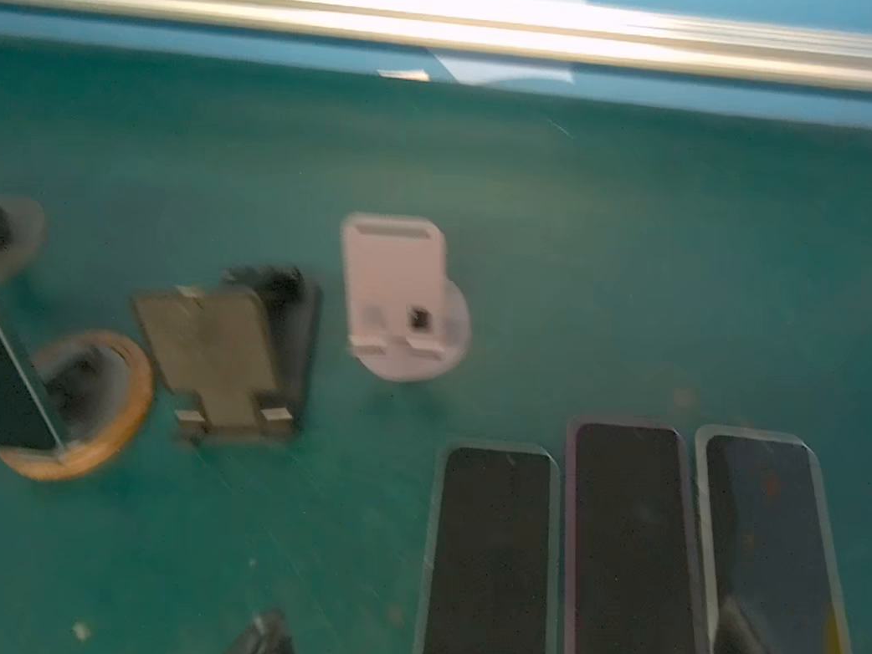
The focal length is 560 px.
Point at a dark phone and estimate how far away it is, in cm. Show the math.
Position in the image: (633, 610)
Edge pixels: (566, 572), (698, 572)
Span in the image = 698 - 566 = 132 px
Actual span: about 7.6 cm
Distance from the camera = focal length * actual span / span in the image = 560 * 7.6 / 132 = 32.2 cm
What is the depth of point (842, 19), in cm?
46.3
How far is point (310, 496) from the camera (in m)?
0.342
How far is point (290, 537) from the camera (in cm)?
32.9
